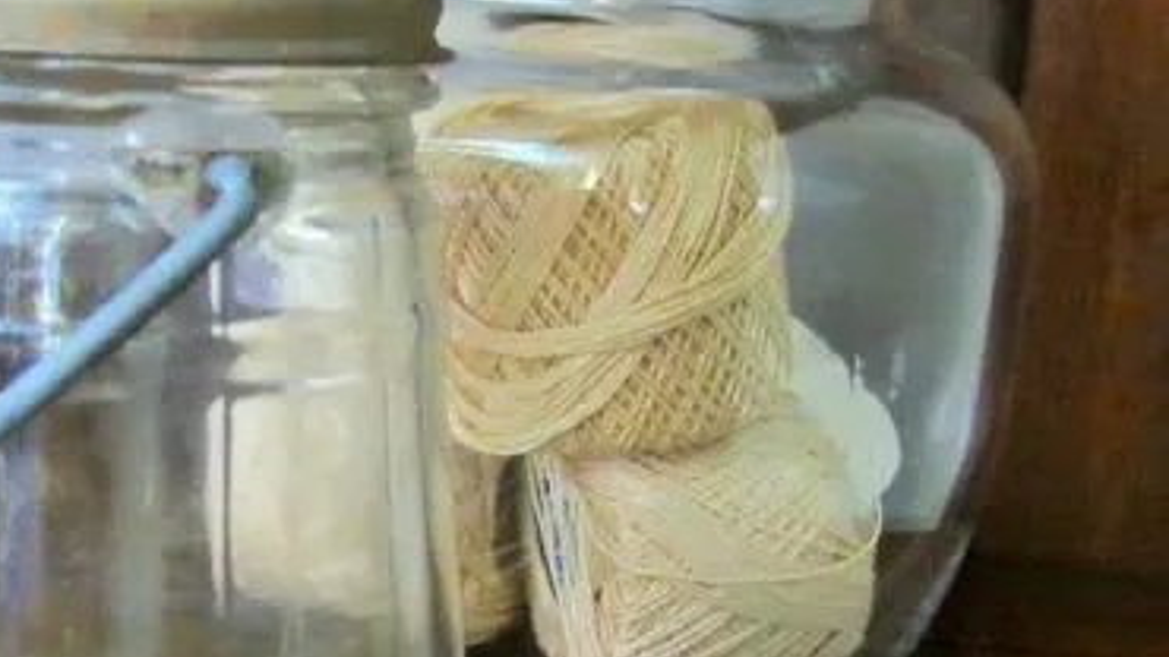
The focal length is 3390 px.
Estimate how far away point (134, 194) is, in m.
0.358
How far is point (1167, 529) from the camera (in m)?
0.581
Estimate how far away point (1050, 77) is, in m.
0.565
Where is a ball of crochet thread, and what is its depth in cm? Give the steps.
Pixel: (611, 270)
Endpoints: (576, 93), (646, 453)
Apparent span = sqrt((646 - 576)**2 + (453 - 93)**2) = 367 px
Physical span ~ 4.7 cm
Distance from the camera = focal length * physical span / apparent span = 3390 * 4.7 / 367 = 43.4 cm
